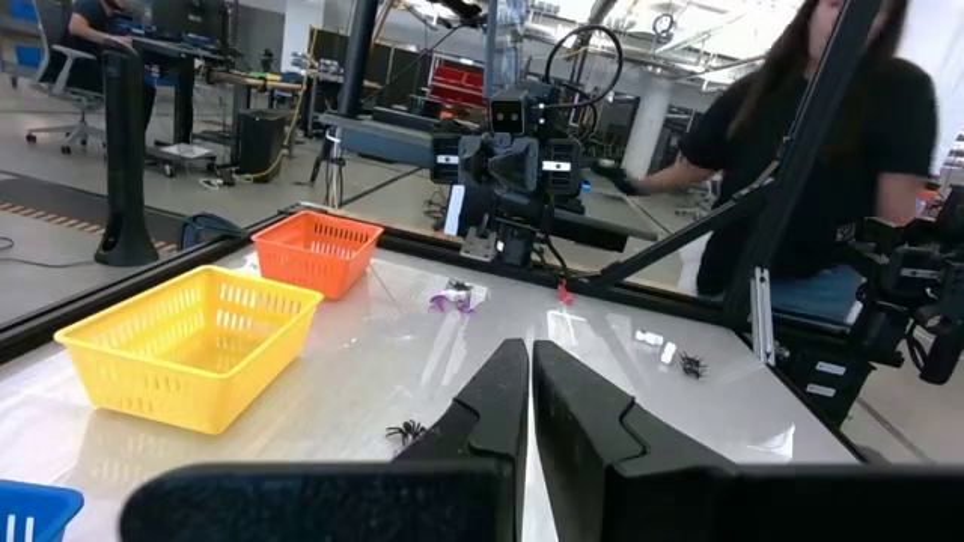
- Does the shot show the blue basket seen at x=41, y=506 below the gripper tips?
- yes
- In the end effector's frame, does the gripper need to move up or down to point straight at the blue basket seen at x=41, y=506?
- down
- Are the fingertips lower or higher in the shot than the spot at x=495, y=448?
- higher
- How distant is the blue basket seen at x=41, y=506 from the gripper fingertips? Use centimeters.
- 22.1cm
